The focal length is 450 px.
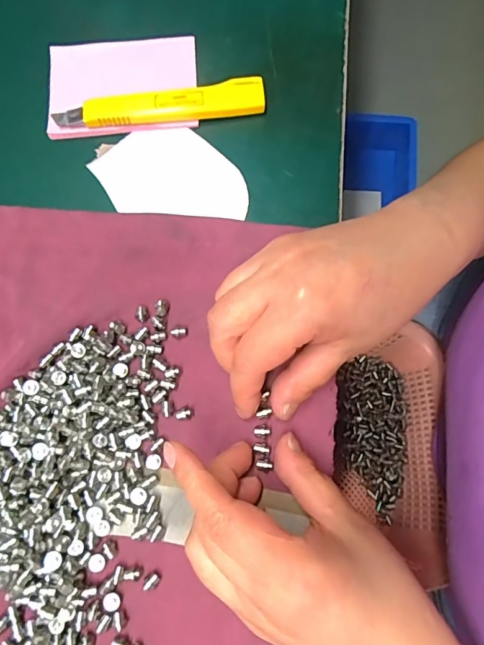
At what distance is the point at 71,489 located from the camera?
23.8 cm

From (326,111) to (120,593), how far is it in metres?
0.303

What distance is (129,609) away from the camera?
23.1 cm

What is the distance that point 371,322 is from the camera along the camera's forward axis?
208mm

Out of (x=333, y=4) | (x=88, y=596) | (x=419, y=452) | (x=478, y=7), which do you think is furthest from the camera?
(x=478, y=7)

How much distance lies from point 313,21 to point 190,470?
0.966 feet

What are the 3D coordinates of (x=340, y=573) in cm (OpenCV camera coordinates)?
(4.0, 10.3, 18.2)

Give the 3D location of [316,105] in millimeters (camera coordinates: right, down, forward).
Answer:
(47, -139, 285)

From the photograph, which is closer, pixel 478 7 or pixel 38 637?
pixel 38 637

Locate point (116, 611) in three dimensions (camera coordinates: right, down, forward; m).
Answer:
(-0.064, 0.148, 0.229)

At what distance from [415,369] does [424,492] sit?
111 mm

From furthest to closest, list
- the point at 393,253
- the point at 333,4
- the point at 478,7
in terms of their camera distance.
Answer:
the point at 478,7, the point at 333,4, the point at 393,253

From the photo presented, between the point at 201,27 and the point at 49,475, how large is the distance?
29.5 centimetres

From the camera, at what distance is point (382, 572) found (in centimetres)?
19.3

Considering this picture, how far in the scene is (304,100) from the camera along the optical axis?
287mm

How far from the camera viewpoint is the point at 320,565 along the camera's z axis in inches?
7.08

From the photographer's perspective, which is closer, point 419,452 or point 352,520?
point 352,520

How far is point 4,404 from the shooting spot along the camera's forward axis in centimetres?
25.2

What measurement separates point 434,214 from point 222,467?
16.5cm

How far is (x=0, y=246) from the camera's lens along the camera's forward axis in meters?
0.273

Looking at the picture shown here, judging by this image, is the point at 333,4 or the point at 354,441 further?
the point at 354,441

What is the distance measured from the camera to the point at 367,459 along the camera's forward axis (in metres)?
0.425

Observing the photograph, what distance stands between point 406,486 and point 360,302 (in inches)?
11.57
